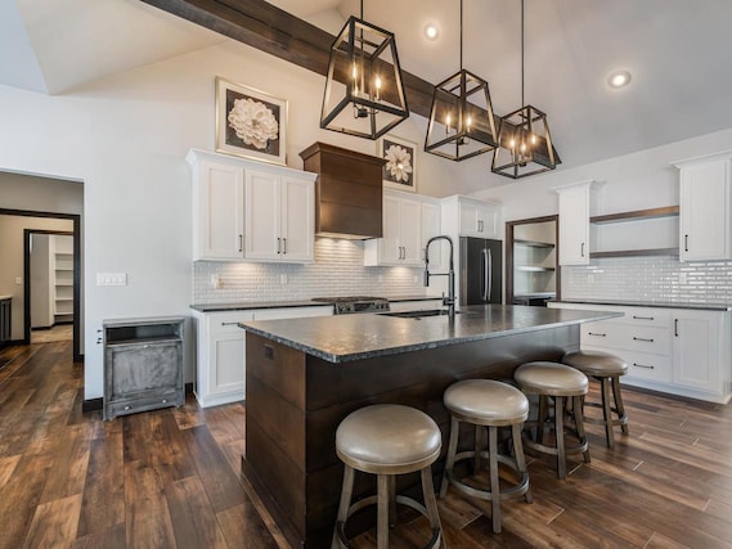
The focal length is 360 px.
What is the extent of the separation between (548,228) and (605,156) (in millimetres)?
2338

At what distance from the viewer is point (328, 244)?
16.0 ft

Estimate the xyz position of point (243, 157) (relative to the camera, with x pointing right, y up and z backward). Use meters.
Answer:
(-1.37, 1.32, -4.09)

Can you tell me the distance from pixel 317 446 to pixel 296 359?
395 millimetres

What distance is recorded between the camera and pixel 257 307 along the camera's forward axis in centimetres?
357

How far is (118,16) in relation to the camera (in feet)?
9.47

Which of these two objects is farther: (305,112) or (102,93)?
(305,112)

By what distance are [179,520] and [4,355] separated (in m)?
5.54

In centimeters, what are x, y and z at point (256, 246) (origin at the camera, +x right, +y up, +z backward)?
(-117, 31, -392)

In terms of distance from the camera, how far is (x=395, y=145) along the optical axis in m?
5.56

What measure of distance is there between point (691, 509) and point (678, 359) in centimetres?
231

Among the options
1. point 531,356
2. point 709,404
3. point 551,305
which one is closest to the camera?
point 531,356

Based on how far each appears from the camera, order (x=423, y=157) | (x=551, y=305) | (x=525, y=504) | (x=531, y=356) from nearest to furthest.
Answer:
(x=525, y=504) → (x=531, y=356) → (x=551, y=305) → (x=423, y=157)

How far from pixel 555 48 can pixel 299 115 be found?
9.97 ft

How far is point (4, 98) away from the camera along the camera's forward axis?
3114 mm

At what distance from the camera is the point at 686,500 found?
73.5 inches

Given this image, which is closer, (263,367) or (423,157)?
(263,367)

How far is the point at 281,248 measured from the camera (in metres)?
4.09

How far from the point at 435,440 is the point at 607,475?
1524 millimetres

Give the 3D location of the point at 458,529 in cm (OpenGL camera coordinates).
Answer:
(45, -122, -170)

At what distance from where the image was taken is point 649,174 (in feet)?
13.5

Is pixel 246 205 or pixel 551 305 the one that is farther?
pixel 551 305

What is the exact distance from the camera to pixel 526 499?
1883 millimetres
